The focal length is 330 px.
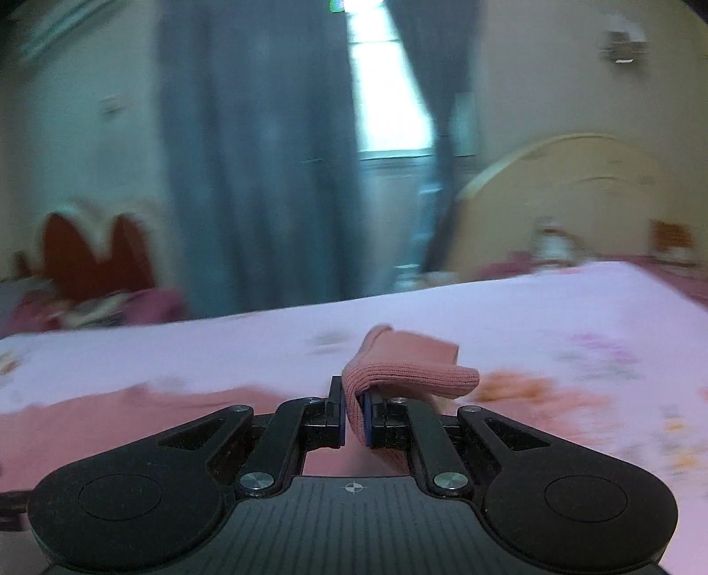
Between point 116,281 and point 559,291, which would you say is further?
point 116,281

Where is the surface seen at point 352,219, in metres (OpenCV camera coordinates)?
(-0.006, -0.332, 1.221)

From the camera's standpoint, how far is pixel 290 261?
4.352ft

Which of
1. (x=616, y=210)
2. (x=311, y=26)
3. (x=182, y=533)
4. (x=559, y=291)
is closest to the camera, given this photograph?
(x=182, y=533)

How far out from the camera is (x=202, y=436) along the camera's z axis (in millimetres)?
76

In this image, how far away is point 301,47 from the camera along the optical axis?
3.109ft

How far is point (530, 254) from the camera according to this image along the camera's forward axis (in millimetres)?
1326

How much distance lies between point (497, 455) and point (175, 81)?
1534 millimetres

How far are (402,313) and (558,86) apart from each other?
144.1 centimetres

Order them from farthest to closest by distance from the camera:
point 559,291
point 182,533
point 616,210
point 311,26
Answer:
1. point 616,210
2. point 311,26
3. point 559,291
4. point 182,533

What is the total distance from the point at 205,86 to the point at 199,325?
1.073 m

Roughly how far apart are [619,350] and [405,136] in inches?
45.32

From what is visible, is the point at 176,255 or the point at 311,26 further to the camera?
the point at 176,255

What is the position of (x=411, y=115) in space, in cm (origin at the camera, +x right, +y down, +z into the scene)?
(23.2, -76.4, 114.5)

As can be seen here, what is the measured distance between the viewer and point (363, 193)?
1170mm

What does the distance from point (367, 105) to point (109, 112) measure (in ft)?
4.203

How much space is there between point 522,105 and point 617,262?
959 mm

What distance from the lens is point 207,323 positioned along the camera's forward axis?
0.541 meters

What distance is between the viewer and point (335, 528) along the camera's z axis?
46 mm

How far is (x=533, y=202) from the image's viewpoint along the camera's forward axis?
122.8 centimetres

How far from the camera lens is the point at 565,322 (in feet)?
1.359

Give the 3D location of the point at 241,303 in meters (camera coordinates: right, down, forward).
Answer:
(-0.488, -0.014, 1.378)

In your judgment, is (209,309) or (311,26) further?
(209,309)
